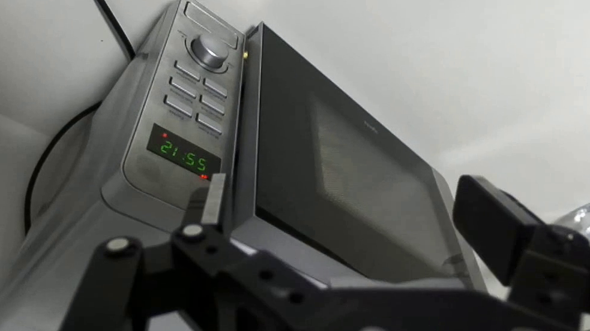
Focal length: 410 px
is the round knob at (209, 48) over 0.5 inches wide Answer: Yes.
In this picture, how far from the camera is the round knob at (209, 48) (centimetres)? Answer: The camera is 34.8 centimetres from the round knob at (209, 48).
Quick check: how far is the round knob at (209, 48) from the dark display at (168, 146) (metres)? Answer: That's roughly 0.113 metres.
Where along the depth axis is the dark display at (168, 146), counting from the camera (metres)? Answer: Close to 0.272 metres.
